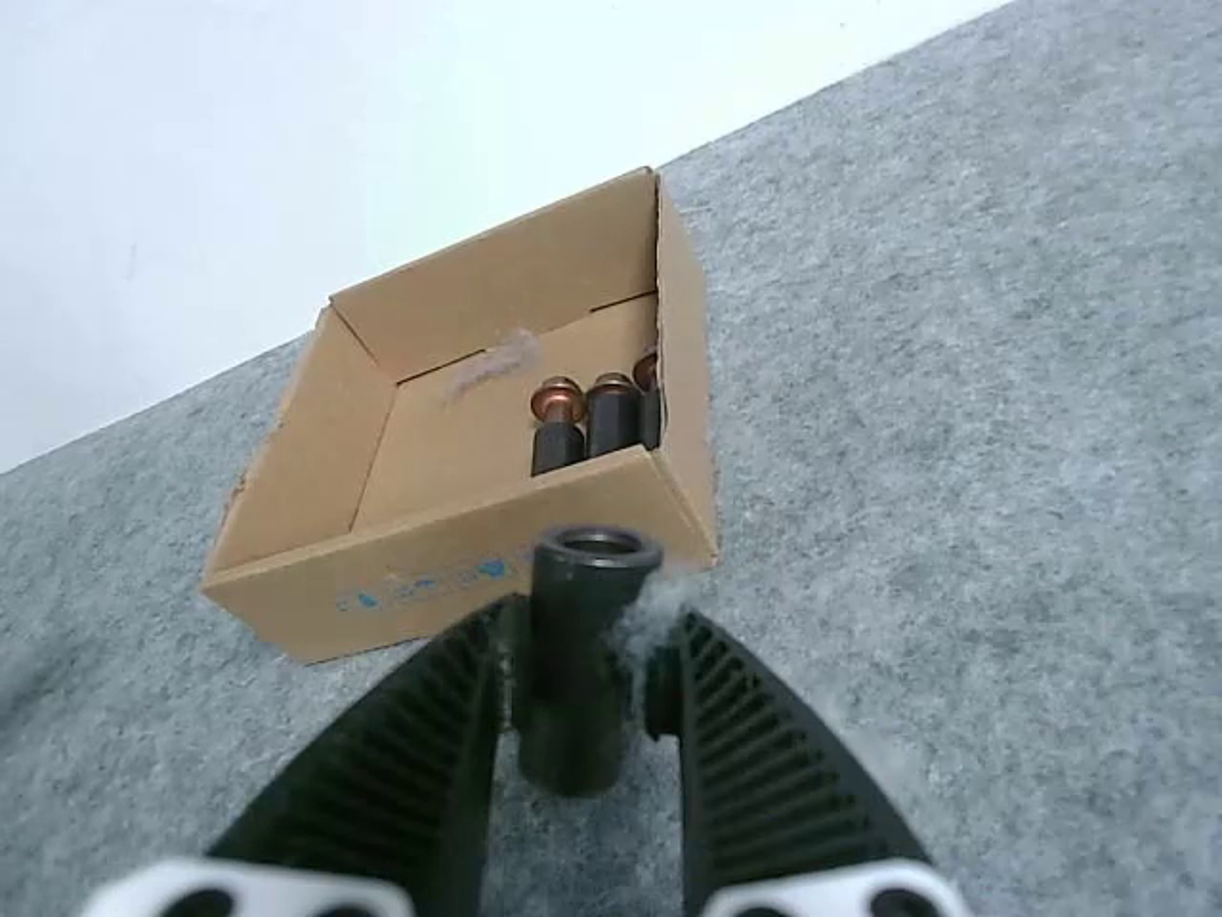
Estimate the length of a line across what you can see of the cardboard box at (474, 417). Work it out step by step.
True size ≈ 15.6 cm
Opposite edges: (245, 475), (705, 360)
Size in pixels = √((705 - 245)² + (475 - 360)²) = 474 px
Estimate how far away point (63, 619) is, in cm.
38.6
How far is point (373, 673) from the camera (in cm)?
27.2
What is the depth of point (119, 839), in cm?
27.4
